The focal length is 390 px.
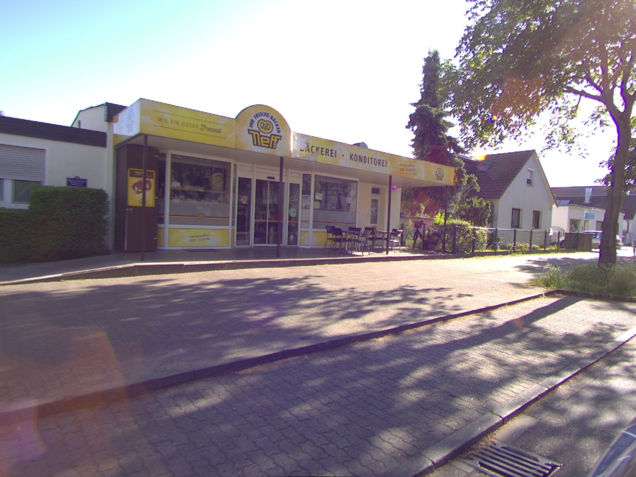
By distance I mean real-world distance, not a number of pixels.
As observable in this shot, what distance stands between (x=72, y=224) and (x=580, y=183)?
89.2m

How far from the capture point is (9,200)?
9.07 m

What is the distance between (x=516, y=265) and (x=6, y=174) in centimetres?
1495

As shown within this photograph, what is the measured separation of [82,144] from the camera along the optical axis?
982cm

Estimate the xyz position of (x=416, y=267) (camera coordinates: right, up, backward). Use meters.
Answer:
(2.80, -0.80, -11.23)

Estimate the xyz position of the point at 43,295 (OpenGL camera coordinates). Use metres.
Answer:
(-4.04, -0.81, -5.81)

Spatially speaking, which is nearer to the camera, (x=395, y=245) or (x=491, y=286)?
(x=491, y=286)

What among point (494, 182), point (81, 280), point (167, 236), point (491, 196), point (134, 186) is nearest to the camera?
point (81, 280)

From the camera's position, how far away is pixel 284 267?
9.66 m

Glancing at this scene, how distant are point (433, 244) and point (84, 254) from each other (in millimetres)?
12383

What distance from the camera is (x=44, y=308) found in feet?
16.9

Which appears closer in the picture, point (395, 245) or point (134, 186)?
point (134, 186)

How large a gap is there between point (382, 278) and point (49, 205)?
729 cm

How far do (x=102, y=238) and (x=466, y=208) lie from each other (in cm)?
1668

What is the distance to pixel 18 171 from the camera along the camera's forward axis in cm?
910

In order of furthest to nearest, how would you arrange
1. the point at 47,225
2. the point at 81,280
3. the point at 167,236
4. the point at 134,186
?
1. the point at 167,236
2. the point at 134,186
3. the point at 47,225
4. the point at 81,280

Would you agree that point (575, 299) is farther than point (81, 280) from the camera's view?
Yes

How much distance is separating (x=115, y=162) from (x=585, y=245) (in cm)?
2784

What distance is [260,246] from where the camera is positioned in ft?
39.5

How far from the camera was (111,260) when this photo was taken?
26.5 feet

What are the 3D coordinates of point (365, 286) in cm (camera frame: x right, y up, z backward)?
(96, -93, -800)

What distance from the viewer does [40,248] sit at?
8178 millimetres

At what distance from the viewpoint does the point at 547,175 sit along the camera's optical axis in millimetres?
27968
